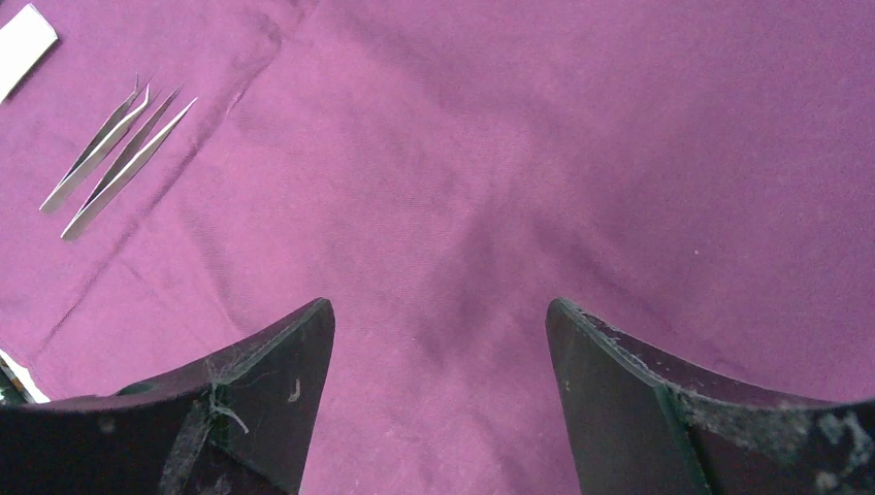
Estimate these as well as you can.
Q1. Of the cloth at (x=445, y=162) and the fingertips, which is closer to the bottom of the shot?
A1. the fingertips

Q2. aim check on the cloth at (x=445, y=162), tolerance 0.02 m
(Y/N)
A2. N

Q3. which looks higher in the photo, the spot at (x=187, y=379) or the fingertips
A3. the fingertips

